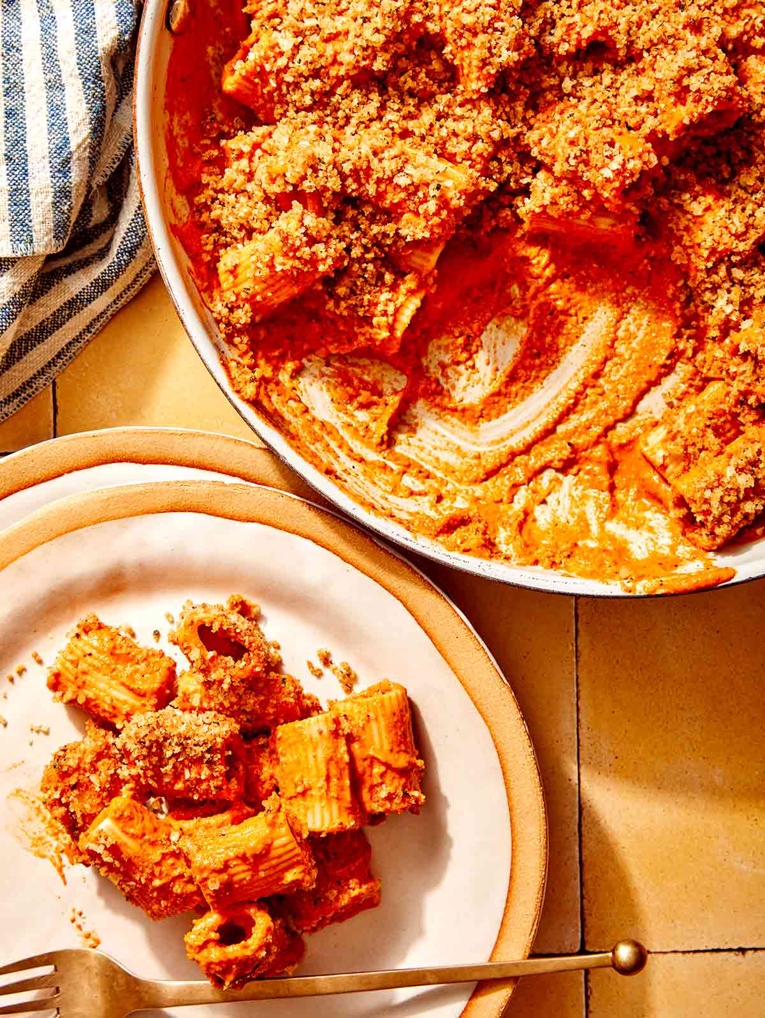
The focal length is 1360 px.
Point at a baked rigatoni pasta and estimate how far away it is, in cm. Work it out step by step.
Pixel: (236, 798)
Endpoints: (65, 850), (410, 746)
Size in pixels = sqrt((410 - 65)**2 + (850 - 746)**2) = 360 px
Real size ~ 11.4 cm
Distance = focal length * real size / size in pixels = 1360 * 11.4 / 360 = 43.1 cm
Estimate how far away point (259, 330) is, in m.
0.44
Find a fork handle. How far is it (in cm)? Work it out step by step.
Pixel: (390, 977)
Endpoints: (138, 1006), (647, 953)
Size in pixels = sqrt((647 - 138)**2 + (1006 - 953)**2) = 512 px
Real size ~ 16.5 cm
Distance = focal length * real size / size in pixels = 1360 * 16.5 / 512 = 43.8 cm
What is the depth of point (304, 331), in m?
0.45
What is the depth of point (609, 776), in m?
0.48
